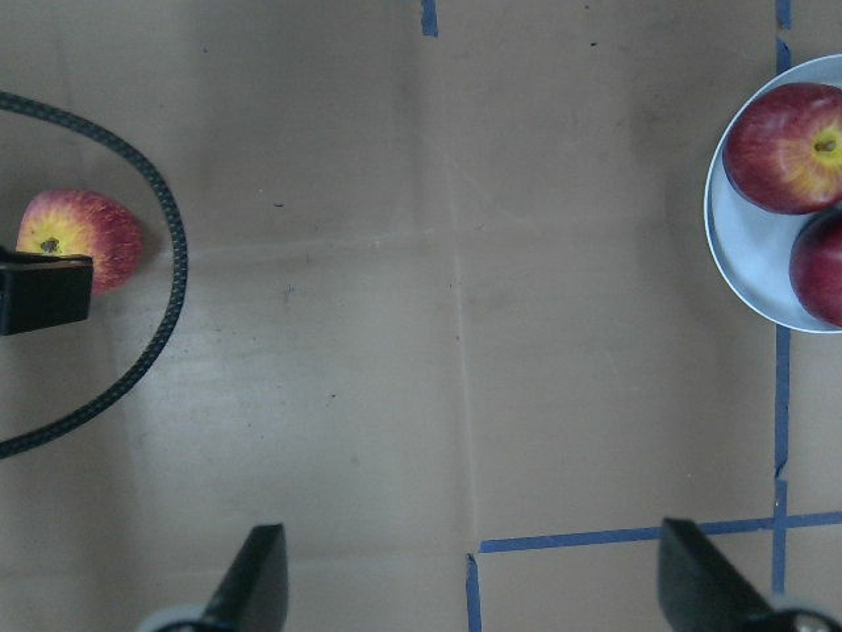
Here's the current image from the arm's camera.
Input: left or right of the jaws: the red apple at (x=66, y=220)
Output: left
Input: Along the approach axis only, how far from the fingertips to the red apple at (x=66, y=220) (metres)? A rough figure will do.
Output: 0.22
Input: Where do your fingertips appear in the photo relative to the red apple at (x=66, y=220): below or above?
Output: below
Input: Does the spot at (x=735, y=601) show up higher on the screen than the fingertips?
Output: no
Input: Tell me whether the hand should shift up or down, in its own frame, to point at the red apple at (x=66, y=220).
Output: up
